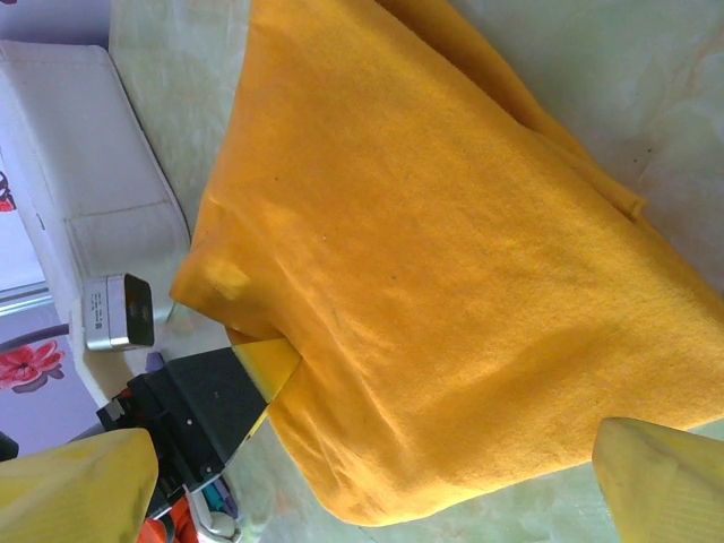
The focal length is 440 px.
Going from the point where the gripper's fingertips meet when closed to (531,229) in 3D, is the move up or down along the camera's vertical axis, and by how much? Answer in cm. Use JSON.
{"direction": "up", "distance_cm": 5.0}

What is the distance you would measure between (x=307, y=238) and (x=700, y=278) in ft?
0.505

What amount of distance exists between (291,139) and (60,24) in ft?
1.216

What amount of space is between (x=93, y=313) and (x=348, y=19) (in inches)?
8.05

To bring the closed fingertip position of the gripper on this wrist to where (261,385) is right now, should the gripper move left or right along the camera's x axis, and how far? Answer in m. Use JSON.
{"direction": "left", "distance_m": 0.056}

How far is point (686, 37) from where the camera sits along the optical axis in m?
0.107

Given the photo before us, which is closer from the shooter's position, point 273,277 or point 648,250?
point 648,250

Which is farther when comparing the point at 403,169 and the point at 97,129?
the point at 97,129

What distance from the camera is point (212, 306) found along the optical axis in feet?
0.929

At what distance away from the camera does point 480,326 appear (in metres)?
0.164

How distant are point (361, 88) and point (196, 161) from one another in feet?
0.695

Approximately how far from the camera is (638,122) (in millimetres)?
119

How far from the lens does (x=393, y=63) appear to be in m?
0.150

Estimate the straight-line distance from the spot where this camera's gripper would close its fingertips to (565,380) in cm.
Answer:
8.2

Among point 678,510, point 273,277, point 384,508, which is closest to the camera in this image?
point 678,510

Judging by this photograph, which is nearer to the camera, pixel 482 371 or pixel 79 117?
pixel 482 371

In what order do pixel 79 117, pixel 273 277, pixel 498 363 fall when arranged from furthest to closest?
1. pixel 79 117
2. pixel 273 277
3. pixel 498 363

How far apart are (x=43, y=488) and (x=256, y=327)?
20.4cm

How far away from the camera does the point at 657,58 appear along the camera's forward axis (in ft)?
0.368

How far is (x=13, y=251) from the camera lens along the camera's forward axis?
67.5cm

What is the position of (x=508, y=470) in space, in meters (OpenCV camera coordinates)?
(0.053, 0.074, 0.163)

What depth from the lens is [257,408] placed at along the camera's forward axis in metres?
0.225

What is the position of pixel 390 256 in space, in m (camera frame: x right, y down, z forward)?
(0.011, -0.007, 0.187)

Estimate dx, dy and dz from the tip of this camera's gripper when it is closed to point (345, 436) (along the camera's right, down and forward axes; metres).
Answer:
(-0.012, 0.050, 0.139)

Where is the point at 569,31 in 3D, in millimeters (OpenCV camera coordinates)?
(59, -69, 126)

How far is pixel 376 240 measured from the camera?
0.623 feet

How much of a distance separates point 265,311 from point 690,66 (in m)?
0.224
